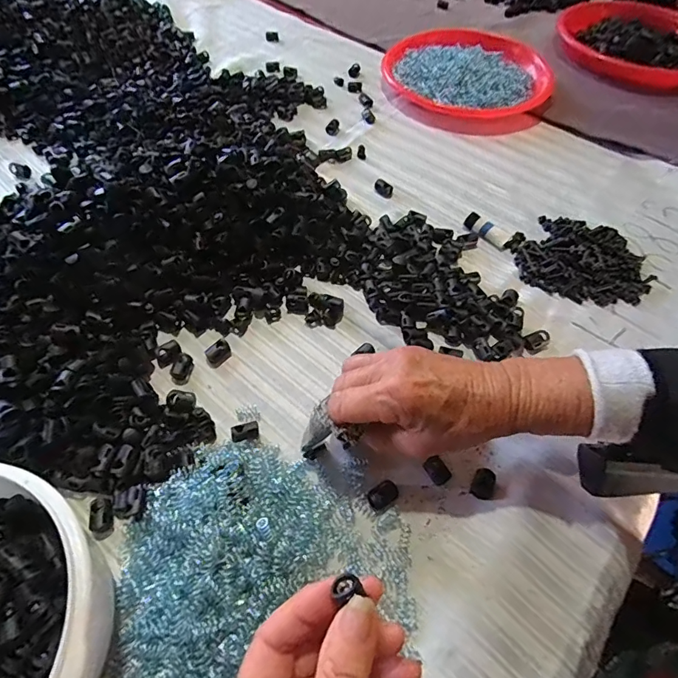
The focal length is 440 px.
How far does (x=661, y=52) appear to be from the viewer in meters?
0.59

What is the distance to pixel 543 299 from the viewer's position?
15.84 inches

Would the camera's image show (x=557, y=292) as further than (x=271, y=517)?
Yes

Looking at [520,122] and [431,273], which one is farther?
[520,122]

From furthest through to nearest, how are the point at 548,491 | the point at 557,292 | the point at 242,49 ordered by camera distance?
the point at 242,49
the point at 557,292
the point at 548,491

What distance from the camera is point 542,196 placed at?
1.601ft

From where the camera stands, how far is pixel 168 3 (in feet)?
2.33

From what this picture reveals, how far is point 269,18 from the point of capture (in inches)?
28.21

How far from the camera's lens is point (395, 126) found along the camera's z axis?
560mm

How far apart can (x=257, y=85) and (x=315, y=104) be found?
0.253 ft

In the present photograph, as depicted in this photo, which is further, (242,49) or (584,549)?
(242,49)

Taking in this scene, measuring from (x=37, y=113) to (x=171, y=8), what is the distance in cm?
34.0

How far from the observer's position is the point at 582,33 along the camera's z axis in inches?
25.79

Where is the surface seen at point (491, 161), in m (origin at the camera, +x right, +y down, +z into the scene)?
(0.180, -0.209, 0.521)

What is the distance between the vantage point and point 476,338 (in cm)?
36.8

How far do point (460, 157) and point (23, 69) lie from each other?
53.5 centimetres

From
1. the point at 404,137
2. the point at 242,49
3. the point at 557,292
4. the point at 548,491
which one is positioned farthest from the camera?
the point at 242,49

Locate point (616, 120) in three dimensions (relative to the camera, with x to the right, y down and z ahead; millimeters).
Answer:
(344, -270, 545)

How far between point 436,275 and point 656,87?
0.43 metres

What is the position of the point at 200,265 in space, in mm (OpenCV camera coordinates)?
(-123, -66, 392)

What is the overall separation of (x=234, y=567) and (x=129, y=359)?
174mm

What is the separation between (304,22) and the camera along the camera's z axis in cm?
70.8

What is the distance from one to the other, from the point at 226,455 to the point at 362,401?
113mm
